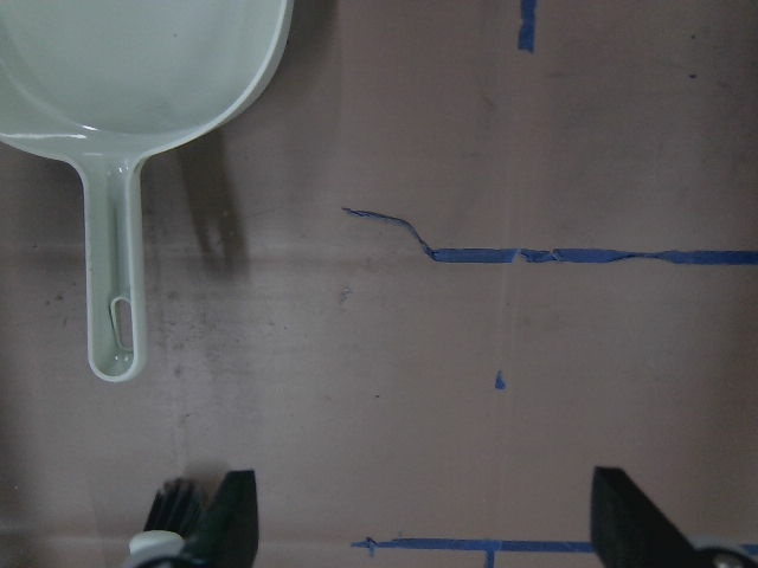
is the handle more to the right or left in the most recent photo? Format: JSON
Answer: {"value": "left"}
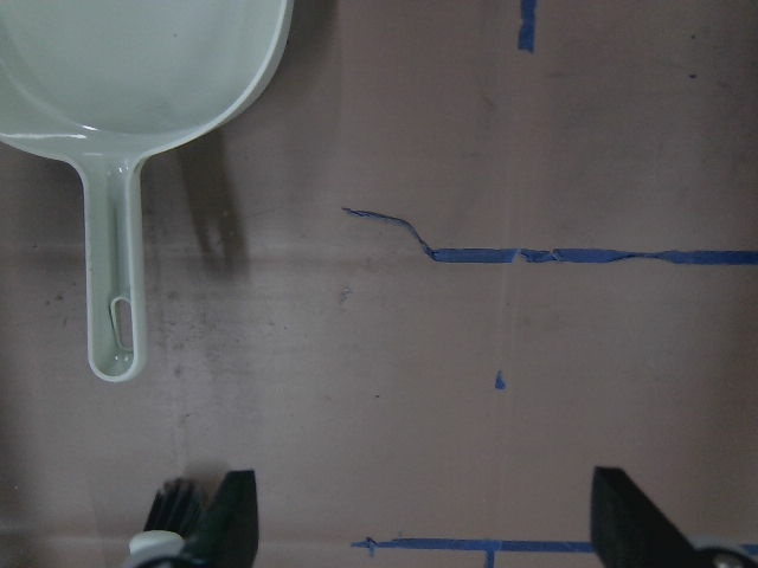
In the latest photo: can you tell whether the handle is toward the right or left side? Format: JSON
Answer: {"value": "left"}
